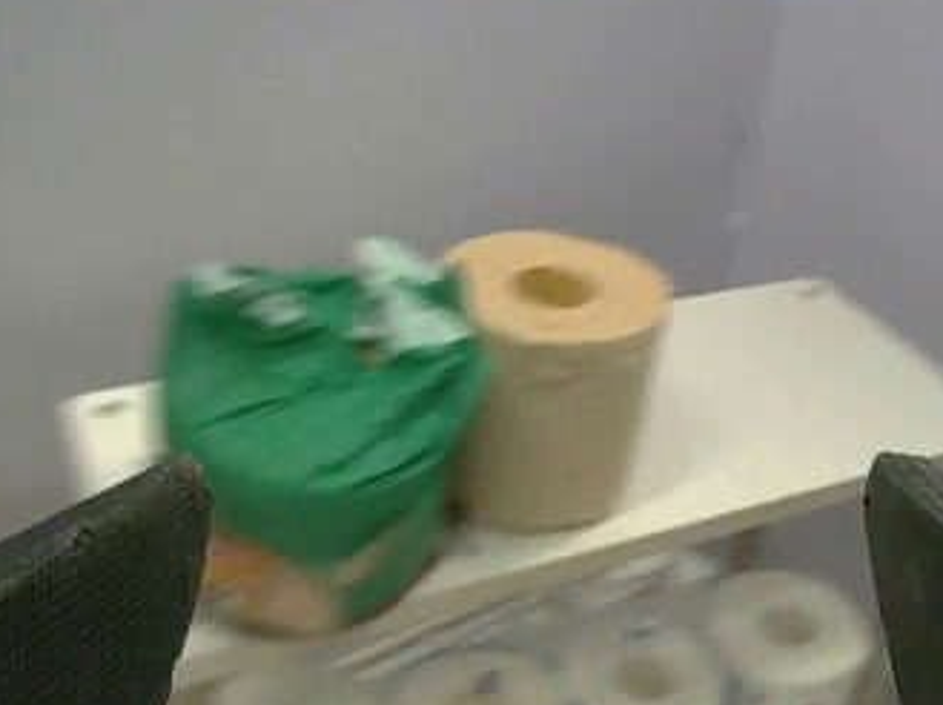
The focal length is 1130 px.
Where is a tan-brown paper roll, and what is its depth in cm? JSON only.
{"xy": [571, 310], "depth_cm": 50.6}
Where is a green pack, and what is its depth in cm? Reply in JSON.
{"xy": [325, 391], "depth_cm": 40.8}
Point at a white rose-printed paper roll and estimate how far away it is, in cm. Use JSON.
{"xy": [795, 643], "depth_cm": 73.7}
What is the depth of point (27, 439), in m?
0.62
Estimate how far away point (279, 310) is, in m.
0.41
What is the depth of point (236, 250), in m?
0.66
